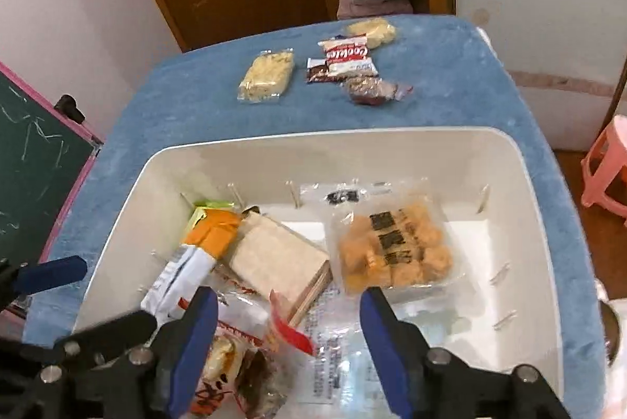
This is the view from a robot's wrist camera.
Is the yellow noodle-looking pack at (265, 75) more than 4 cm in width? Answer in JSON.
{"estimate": true}
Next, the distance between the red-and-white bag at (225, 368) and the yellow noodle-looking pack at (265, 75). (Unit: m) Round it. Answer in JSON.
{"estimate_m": 0.37}
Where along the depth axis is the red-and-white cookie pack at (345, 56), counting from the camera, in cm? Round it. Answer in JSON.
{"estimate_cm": 40}
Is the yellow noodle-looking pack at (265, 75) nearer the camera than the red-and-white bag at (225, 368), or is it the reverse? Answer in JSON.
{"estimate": "red-and-white bag"}
